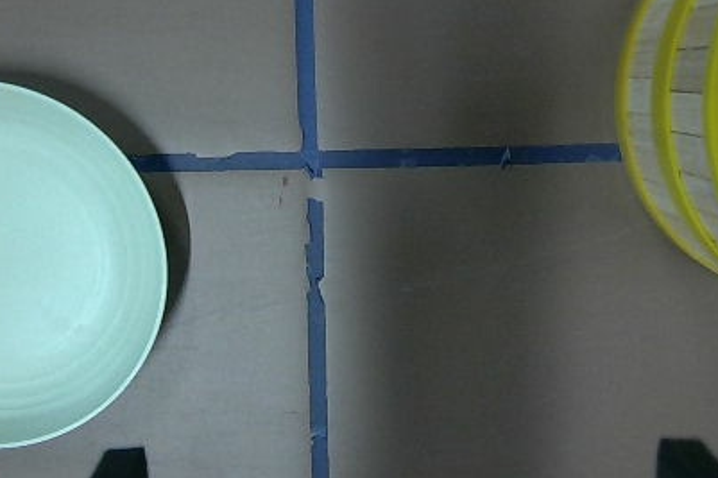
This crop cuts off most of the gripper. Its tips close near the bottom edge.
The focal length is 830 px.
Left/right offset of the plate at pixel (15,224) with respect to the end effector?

19.1 centimetres to the left.

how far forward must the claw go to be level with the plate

Around 30.0 centimetres to go.

